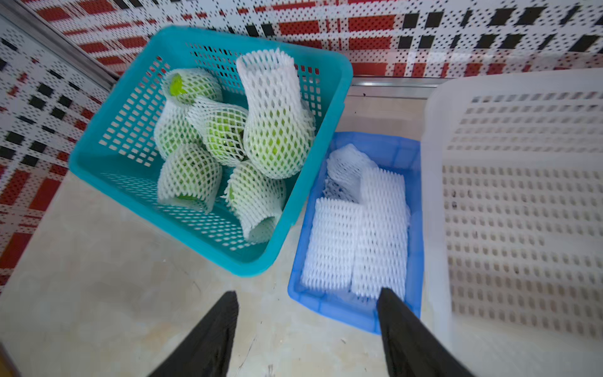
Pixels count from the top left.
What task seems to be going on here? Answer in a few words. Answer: Sorting or packing fruit in foam sleeves
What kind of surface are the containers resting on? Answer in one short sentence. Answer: They are resting on a plain, pale beige surface.
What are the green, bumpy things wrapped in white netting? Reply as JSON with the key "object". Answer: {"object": "green fruits that look like custard apples, in foam net sleeves"}
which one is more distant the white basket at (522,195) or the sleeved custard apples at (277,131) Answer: The white basket.
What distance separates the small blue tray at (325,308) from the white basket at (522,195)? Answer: 275 millimetres.
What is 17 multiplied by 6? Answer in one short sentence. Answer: 17 multiplied by 6 is 102.
